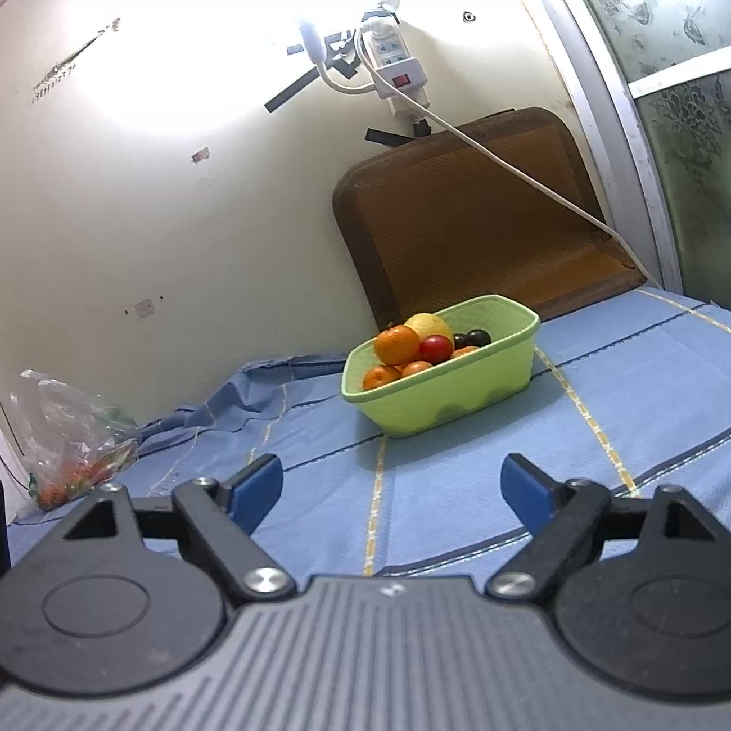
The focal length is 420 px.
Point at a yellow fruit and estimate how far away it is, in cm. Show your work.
Pixel: (426, 323)
Endpoints: (406, 325), (449, 328)
Size in pixels = √((449 - 406)² + (328 - 325)²) = 43 px
Real size ≈ 4.3 cm
Distance from the camera = focal length × real size / size in pixels = 420 × 4.3 / 43 = 42.0 cm
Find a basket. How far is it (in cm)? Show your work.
Pixel: (426, 399)
Endpoints: (355, 403), (538, 327)
Size in pixels = √((538 - 355)² + (403 - 327)²) = 198 px
Real size ≈ 15.5 cm
Distance from the camera = focal length × real size / size in pixels = 420 × 15.5 / 198 = 32.9 cm
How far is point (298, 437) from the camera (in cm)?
43.4
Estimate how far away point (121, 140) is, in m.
0.513
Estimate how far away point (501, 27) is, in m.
0.480
